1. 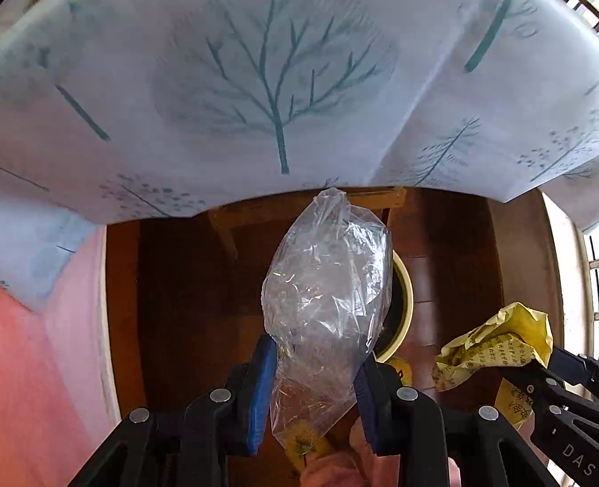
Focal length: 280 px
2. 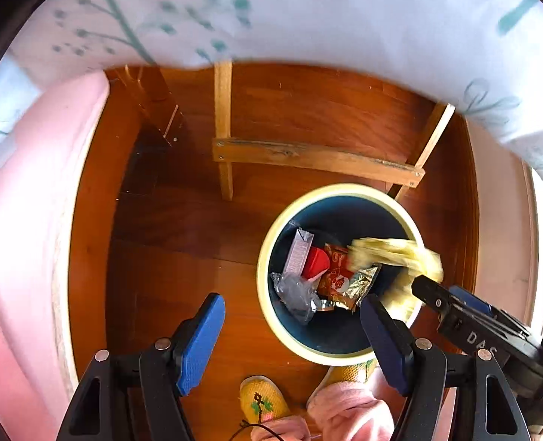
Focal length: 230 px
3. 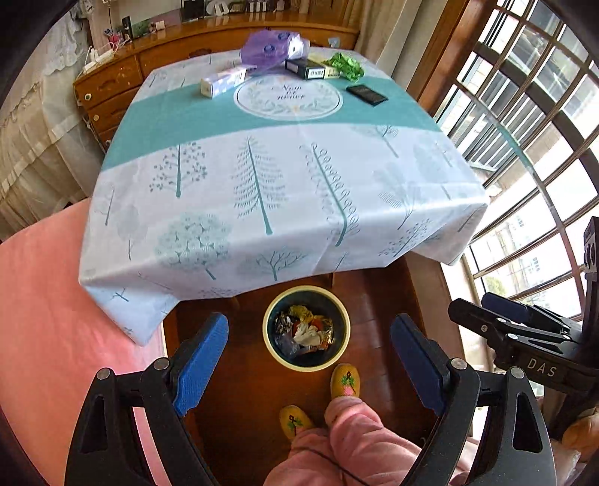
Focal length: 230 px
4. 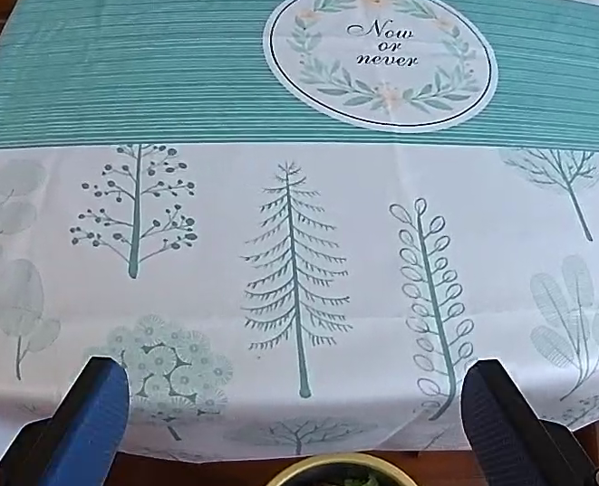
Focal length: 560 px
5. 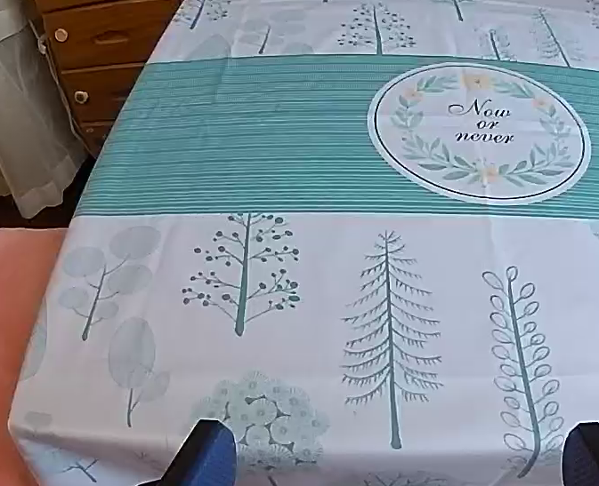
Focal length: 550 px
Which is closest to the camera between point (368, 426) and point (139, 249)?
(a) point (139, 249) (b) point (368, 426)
(b) point (368, 426)

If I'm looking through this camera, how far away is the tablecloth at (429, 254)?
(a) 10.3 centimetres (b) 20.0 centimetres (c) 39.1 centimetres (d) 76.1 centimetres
(c) 39.1 centimetres

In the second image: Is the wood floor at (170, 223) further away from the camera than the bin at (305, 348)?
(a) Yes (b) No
(a) Yes

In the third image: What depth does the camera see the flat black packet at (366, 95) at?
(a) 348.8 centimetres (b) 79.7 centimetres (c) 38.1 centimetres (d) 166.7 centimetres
(c) 38.1 centimetres

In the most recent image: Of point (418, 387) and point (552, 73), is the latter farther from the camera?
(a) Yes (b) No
(a) Yes

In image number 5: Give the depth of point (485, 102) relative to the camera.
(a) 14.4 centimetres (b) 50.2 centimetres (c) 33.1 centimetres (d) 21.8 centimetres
(b) 50.2 centimetres

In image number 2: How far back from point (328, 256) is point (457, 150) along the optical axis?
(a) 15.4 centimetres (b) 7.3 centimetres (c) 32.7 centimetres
(a) 15.4 centimetres

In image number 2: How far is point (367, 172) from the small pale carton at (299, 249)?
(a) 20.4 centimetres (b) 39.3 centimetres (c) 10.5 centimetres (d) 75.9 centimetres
(a) 20.4 centimetres

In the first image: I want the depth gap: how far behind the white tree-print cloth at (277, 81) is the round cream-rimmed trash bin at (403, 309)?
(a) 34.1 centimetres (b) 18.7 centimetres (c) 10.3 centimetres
(a) 34.1 centimetres

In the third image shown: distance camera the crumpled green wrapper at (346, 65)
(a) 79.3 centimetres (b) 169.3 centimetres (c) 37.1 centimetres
(c) 37.1 centimetres

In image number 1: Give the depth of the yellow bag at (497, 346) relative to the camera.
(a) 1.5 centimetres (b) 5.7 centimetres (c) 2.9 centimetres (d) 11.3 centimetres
(d) 11.3 centimetres

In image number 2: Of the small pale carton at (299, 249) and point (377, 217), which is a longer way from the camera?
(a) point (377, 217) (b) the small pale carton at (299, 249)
(b) the small pale carton at (299, 249)

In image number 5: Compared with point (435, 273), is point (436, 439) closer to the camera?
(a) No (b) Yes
(b) Yes

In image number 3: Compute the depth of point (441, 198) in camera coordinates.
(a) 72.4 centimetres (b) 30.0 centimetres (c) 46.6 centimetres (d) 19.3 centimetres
(b) 30.0 centimetres

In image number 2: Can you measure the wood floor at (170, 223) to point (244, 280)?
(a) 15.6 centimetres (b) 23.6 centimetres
(b) 23.6 centimetres

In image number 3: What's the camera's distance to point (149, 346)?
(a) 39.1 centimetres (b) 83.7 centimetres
(a) 39.1 centimetres

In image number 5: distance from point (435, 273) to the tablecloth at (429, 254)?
1.7 centimetres

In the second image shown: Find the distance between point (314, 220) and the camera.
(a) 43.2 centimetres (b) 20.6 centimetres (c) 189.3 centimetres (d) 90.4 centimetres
(a) 43.2 centimetres

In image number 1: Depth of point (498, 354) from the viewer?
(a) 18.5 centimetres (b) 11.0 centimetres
(b) 11.0 centimetres

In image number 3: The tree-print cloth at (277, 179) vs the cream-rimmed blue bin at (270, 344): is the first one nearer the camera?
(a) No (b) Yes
(b) Yes

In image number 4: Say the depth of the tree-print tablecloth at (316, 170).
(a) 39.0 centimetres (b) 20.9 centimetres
(a) 39.0 centimetres

